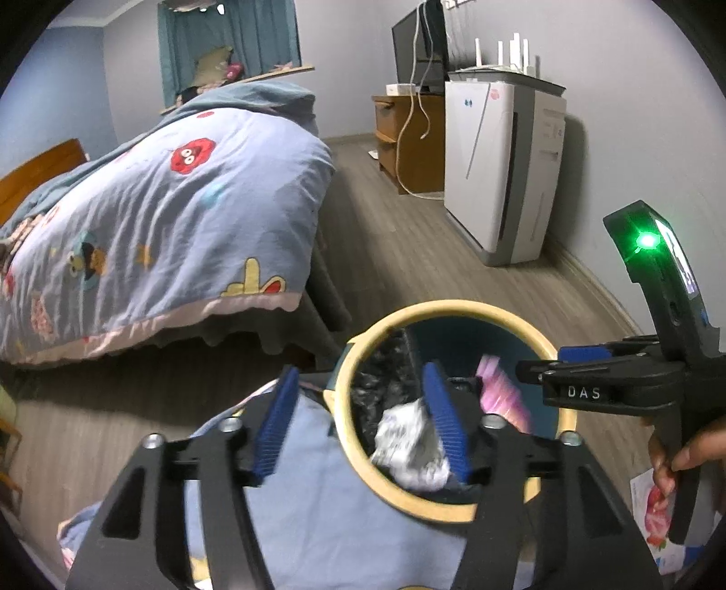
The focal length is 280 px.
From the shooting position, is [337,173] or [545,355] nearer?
[545,355]

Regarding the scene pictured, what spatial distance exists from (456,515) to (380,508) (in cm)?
6.9

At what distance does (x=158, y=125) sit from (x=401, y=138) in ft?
3.246

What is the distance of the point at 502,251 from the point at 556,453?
33.25 inches

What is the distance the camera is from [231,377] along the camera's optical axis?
59.3 centimetres

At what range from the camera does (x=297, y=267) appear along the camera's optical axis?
294mm

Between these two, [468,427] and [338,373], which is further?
[338,373]

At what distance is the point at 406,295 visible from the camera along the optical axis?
0.763 m

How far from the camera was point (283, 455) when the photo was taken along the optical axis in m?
0.243

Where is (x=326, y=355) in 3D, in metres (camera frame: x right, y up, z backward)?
(-0.072, -0.109, -0.538)

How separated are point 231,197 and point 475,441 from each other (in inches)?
12.53

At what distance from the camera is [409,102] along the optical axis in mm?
992

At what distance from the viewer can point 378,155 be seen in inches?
59.33

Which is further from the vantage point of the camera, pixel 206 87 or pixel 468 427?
pixel 206 87

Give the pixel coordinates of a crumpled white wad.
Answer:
(411,449)

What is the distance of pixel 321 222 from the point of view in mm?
1138

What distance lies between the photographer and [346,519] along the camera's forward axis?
7.60 inches

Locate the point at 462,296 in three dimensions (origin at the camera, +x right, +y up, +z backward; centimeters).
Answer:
(27.4, 1.0, -74.1)
